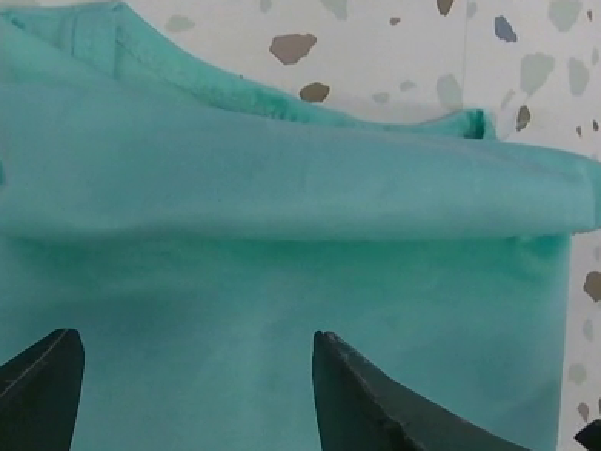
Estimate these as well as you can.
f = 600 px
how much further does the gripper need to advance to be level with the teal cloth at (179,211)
Approx. 0.039 meters.
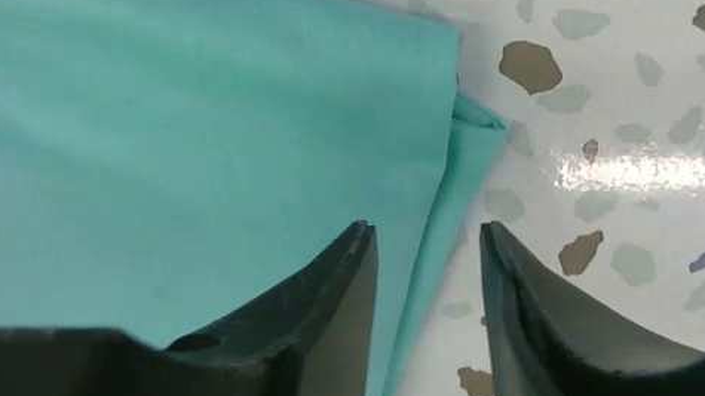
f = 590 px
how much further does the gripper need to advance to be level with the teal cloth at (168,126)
Approx. 0.049 meters.
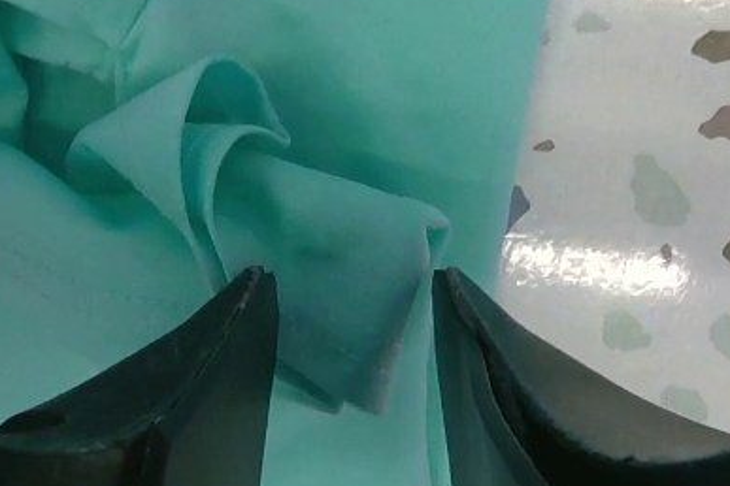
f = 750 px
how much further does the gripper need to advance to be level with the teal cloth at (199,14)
Approx. 0.061 meters.
